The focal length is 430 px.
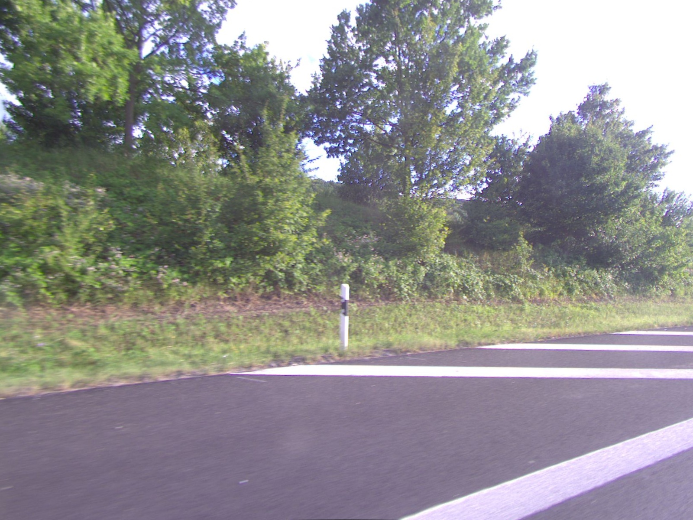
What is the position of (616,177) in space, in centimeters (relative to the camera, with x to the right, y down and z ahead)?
(1023, -298, 1607)

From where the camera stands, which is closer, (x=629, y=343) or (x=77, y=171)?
(x=629, y=343)

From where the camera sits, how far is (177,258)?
30.1ft

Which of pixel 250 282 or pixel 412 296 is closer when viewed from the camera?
pixel 250 282

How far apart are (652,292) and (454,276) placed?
11056 millimetres

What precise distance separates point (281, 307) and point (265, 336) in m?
1.33

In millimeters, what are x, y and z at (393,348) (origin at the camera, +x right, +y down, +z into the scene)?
(770, 1384, 6906)

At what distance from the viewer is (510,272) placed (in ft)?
44.9

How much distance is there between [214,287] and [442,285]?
6267 mm

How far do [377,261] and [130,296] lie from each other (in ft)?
18.7

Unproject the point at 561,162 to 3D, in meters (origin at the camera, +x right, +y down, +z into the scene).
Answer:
(7.94, -3.46, 15.77)

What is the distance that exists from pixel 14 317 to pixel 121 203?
4082 millimetres

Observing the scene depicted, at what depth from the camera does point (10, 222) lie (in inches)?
313

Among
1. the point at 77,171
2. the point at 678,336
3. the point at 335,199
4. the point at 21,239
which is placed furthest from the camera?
the point at 335,199

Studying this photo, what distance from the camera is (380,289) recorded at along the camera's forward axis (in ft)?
36.3

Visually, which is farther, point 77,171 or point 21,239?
point 77,171

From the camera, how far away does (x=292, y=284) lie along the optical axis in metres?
9.89

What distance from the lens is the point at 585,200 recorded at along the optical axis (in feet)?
51.0

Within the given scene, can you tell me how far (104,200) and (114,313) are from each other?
3.44 metres

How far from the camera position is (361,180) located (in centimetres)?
2932

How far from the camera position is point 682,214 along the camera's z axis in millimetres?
21785

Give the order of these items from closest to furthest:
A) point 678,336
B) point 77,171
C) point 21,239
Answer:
point 21,239 < point 678,336 < point 77,171

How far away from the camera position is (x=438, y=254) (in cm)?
1297
